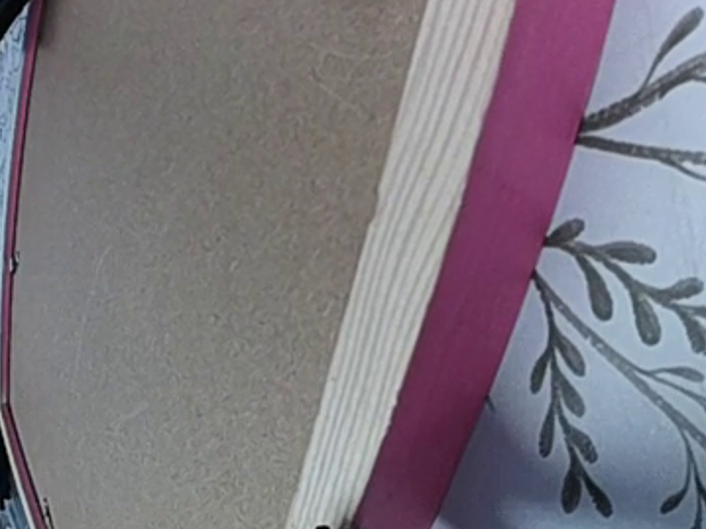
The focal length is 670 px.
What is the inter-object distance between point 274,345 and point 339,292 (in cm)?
2.4

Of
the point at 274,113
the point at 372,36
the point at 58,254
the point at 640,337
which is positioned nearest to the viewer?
the point at 640,337

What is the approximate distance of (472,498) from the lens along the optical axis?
101 mm

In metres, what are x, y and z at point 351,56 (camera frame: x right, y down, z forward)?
(0.000, -0.035, 0.110)

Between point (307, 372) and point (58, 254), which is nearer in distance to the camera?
point (307, 372)

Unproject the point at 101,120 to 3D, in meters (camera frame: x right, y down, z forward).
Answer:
(-0.090, -0.051, 0.225)

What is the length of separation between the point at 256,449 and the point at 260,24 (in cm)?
9.0

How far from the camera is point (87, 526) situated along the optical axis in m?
0.258

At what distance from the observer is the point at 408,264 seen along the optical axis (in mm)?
90

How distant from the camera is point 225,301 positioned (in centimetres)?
14.9

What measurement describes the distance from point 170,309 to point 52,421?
0.177m

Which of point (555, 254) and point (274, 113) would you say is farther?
point (274, 113)

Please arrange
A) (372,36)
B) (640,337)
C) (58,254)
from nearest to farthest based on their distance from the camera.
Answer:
(640,337) < (372,36) < (58,254)

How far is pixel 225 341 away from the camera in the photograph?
14.9 centimetres

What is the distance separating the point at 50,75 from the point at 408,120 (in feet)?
0.896

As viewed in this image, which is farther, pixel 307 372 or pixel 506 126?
pixel 307 372

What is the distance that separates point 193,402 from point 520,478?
0.095 metres

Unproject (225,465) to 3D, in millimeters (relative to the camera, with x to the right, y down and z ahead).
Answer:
(-29, 47, 150)

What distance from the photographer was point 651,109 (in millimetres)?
76

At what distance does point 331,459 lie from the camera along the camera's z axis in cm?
9.9

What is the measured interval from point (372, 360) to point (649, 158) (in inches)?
1.83

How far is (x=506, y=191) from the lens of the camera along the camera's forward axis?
0.085 meters

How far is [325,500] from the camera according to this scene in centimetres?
9.9
